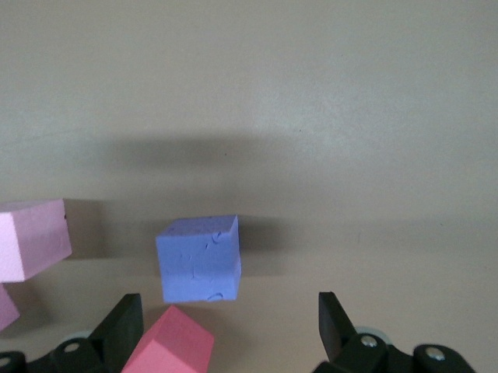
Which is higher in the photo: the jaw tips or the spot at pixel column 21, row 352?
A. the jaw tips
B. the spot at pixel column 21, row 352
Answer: A
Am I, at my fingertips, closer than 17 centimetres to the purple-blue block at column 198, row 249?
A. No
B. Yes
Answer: B
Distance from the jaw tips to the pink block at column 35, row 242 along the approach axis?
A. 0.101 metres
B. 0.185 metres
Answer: A
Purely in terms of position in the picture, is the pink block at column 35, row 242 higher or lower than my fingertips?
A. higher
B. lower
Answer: A
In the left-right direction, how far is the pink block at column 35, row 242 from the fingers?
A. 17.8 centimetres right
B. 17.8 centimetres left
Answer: B
